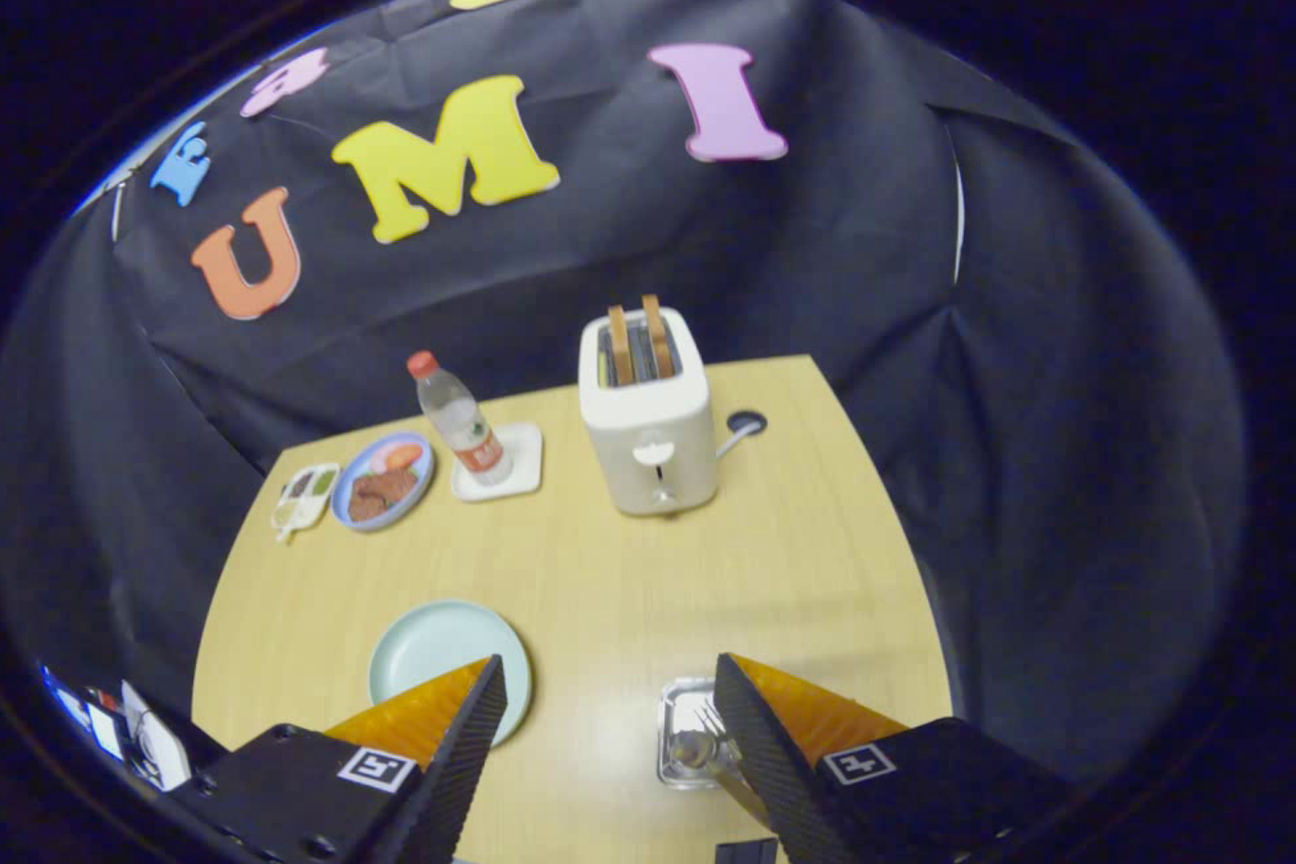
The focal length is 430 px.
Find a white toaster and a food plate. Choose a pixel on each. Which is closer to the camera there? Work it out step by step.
White toaster: pixel (650, 428), depth ≈ 38.1 cm
Food plate: pixel (384, 482), depth ≈ 61.0 cm
Comparison: 38.1 < 61.0
Closer to the camera: white toaster
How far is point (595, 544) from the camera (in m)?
0.496
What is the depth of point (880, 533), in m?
0.414
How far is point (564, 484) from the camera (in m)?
0.574
